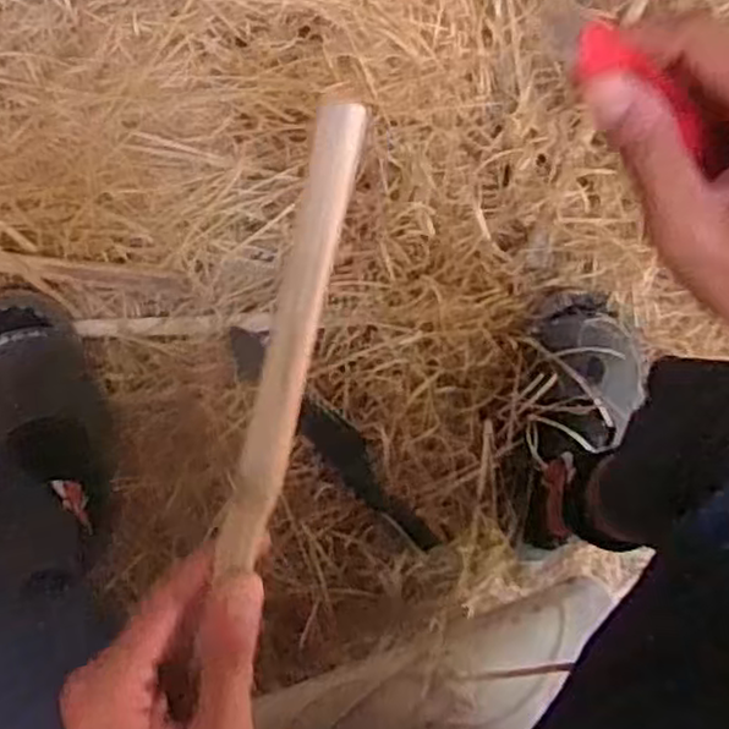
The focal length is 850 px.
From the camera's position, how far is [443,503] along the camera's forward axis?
87.8cm

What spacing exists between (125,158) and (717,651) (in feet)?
2.203

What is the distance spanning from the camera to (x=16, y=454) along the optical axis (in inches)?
30.77

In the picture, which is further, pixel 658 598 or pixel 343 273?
pixel 343 273

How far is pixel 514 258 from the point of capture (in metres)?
0.949

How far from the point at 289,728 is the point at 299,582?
173 millimetres

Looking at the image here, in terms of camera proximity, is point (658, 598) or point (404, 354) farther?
point (404, 354)

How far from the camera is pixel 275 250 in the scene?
935 millimetres

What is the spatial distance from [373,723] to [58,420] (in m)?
0.403

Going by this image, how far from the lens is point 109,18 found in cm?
82.1

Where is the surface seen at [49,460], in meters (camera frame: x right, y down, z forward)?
(-0.311, 0.093, 0.815)

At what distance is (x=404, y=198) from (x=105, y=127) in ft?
1.050

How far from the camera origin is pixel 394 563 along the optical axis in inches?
33.97

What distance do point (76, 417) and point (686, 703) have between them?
0.585 m

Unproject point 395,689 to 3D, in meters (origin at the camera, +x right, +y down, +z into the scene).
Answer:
(0.020, 0.255, 0.704)

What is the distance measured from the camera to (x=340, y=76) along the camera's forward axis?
876 millimetres

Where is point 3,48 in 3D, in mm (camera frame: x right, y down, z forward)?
(-374, -327, 825)

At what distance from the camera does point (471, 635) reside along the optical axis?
28.12 inches

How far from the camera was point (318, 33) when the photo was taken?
2.838 ft

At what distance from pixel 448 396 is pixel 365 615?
0.239 meters
